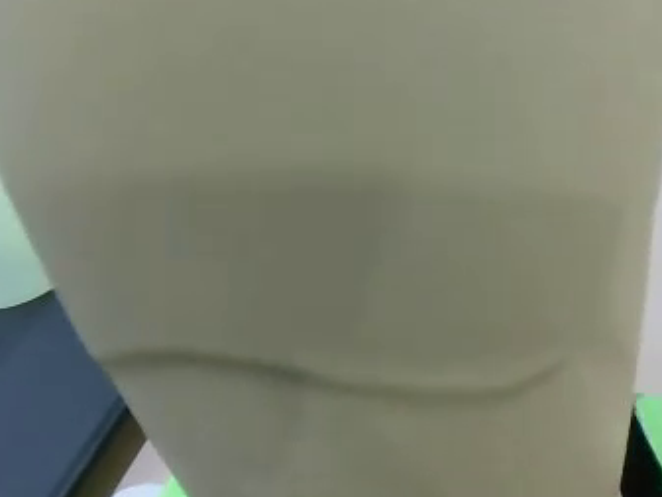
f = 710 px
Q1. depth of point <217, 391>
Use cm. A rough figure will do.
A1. 8

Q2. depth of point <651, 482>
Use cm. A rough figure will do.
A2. 11

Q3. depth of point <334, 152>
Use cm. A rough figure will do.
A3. 6

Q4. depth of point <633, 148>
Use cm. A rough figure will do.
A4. 6

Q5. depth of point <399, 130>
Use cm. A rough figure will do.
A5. 6

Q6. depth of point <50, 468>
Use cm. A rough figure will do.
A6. 21

